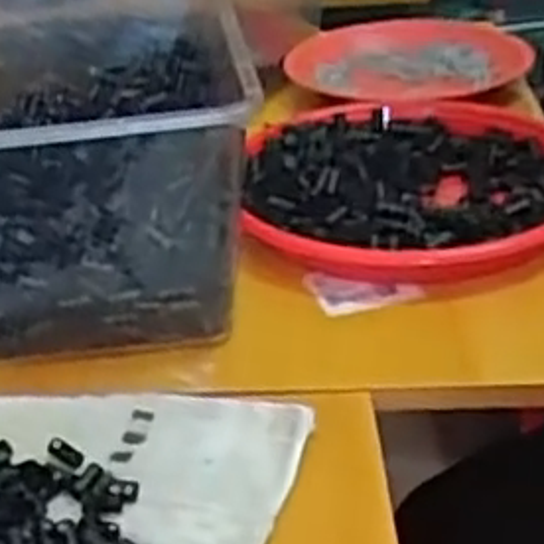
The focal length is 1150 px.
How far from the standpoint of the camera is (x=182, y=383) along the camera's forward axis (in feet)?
2.07

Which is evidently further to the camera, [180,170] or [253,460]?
[180,170]

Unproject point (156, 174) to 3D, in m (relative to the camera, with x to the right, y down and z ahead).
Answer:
(-0.065, -0.055, 0.643)

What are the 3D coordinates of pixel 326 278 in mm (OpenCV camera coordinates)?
(31, 4, 681)

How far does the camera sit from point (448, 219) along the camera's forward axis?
27.11 inches

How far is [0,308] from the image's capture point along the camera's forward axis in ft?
1.99

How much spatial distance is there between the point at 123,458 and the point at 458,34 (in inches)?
22.28

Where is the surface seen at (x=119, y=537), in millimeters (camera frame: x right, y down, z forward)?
(-66, 114, 495)

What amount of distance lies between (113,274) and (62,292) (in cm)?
2.9

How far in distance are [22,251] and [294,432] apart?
0.561 feet

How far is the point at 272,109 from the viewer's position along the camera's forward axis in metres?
0.91

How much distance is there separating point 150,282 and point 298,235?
111 millimetres

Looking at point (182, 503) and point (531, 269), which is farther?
point (531, 269)

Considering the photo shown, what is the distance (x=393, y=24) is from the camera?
0.99 m

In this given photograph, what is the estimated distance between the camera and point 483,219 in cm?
69.3

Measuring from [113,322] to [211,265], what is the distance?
62mm

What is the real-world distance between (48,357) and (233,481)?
147 mm

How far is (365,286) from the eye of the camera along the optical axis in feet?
2.21

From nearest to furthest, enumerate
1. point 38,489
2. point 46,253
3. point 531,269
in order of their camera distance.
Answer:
point 38,489 → point 46,253 → point 531,269

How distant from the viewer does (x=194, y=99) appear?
765 mm

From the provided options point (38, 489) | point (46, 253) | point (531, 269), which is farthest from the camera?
point (531, 269)

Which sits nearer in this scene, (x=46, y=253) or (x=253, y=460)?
(x=253, y=460)

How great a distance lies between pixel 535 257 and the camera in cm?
67.8
